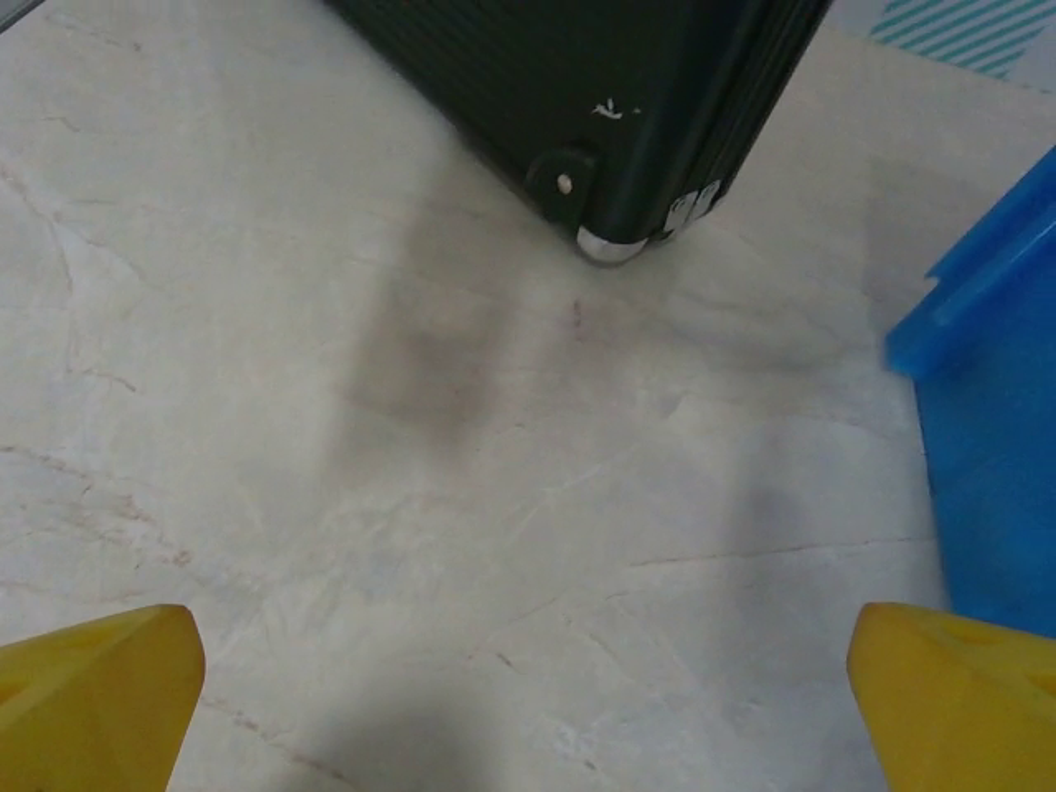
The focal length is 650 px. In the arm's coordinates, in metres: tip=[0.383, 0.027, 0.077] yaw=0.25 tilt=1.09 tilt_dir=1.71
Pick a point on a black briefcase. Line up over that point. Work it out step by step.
Black briefcase: pixel (627, 98)
Spot straight below the gripper: (469, 716)
Gap right in the picture ~ 0.025 m
Gap up in the picture ~ 0.130 m
Picture right, in the arm's axes = (cos(yaw), sin(yaw)) = (cos(0.25), sin(0.25)) = (0.969, 0.247)
Picture up, in the arm's axes = (-sin(yaw), cos(yaw)) = (-0.247, 0.969)
Move = gap right * picture right + gap up * picture up = 0.025 * (0.969, 0.247) + 0.130 * (-0.247, 0.969) = (-0.008, 0.132) m
Target = tip + move = (0.383, 0.027) + (-0.008, 0.132) = (0.375, 0.159) m
Length of the move = sqrt((-0.008)**2 + 0.132**2) = 0.132 m
Already lined up (within 0.02 m)? 0.132 >= 0.02, so no
